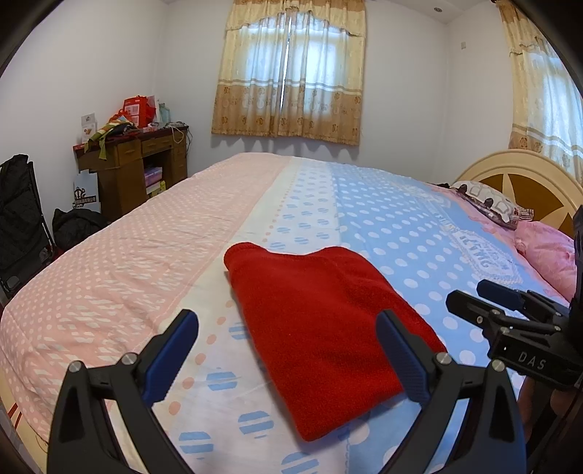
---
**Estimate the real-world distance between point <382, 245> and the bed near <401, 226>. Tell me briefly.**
Close to 16.1 centimeters.

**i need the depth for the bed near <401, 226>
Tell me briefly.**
I'd say 57.4 centimeters.

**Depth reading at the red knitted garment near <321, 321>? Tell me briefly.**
20.5 centimeters from the camera.

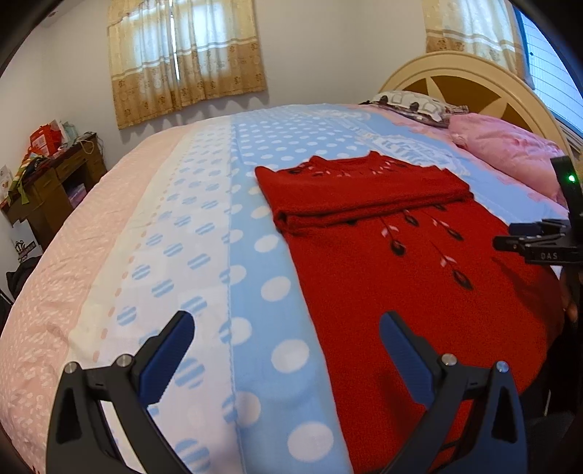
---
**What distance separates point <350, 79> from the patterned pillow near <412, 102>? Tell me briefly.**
Roughly 132.8 centimeters.

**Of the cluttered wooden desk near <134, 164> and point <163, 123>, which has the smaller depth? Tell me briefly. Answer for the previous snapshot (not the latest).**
The cluttered wooden desk near <134, 164>, by the look of it.

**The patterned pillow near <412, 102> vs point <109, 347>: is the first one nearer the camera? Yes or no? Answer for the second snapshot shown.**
No.

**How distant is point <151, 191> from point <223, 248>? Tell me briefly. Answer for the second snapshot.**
They're about 31.7 centimeters apart.

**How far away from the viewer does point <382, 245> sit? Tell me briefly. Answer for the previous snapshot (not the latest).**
47.3 centimeters from the camera.

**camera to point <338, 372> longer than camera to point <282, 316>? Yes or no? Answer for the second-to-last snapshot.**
No.

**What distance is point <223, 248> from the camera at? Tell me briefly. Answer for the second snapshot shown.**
Point <223, 248> sits about 27.8 centimeters away.

